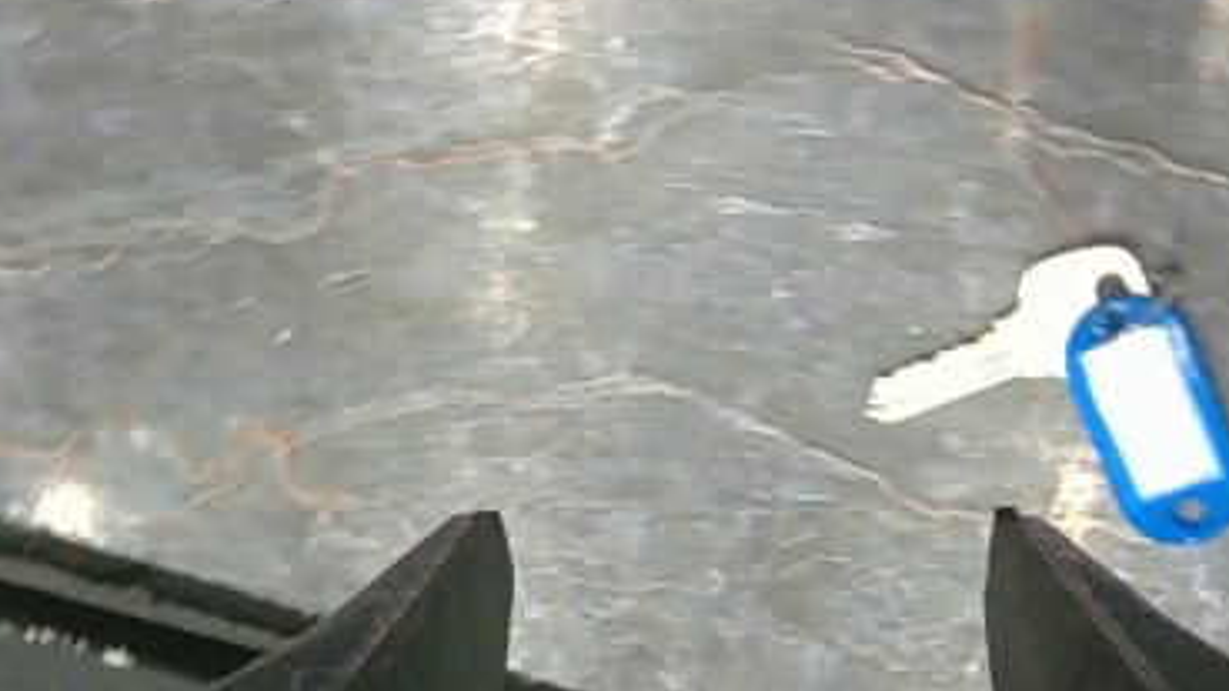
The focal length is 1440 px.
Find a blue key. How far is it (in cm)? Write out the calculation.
Location: (1140, 378)
Edges: (1097, 445), (1213, 394)
Span in pixels = √((1213 − 1097)² + (445 − 394)²) = 127 px
Real span ≈ 2.1 cm
Depth = focal length × real span ÷ span in pixels = 1440 × 2.1 ÷ 127 = 23.8 cm
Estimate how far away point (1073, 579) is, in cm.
12.1
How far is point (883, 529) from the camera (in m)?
0.268
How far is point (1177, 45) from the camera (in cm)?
22.3
